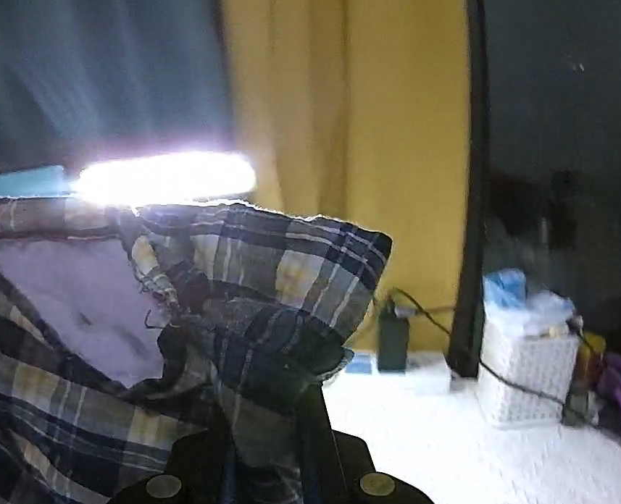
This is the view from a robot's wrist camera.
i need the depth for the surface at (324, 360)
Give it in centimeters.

11.8

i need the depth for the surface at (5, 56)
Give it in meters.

0.484

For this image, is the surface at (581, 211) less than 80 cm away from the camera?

Yes.

